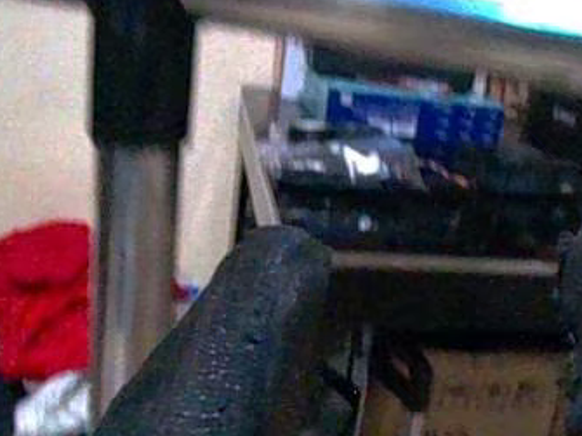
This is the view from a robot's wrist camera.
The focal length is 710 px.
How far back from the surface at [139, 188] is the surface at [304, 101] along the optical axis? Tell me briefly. Estimated 37.4 inches.
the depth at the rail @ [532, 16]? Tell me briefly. Roughly 5.5 inches from the viewpoint.
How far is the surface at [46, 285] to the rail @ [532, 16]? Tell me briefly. ~45.2 inches
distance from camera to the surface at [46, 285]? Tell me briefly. 46.9 inches.
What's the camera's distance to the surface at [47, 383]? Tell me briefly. Roughly 44.1 inches.
